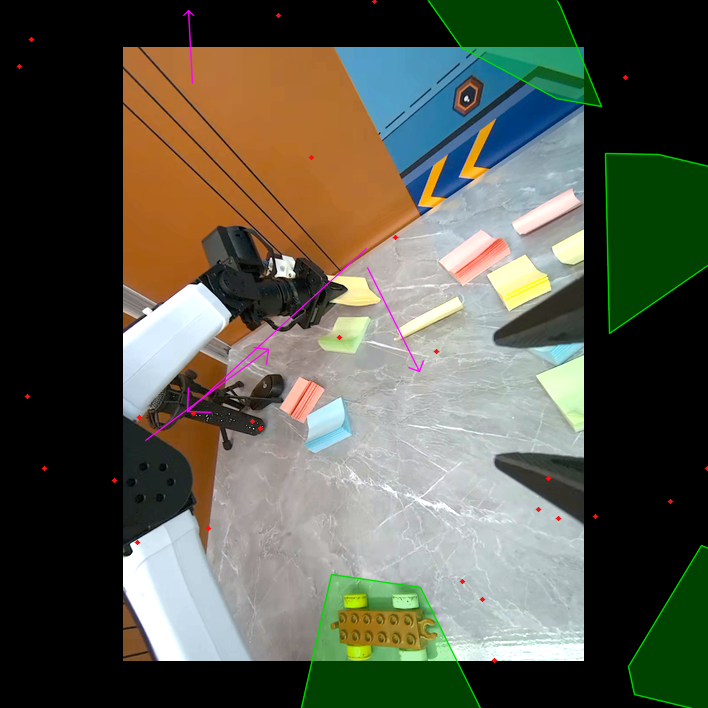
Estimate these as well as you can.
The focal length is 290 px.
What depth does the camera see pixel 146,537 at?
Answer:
19.3 centimeters
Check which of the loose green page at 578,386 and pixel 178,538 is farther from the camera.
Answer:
the loose green page at 578,386
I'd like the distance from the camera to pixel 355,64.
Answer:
51.3 centimeters
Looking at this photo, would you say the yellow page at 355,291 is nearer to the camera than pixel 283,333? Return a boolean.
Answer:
true
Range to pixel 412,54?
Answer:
51.6 centimeters
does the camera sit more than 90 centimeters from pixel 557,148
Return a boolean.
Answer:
false
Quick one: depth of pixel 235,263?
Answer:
40.2 centimeters
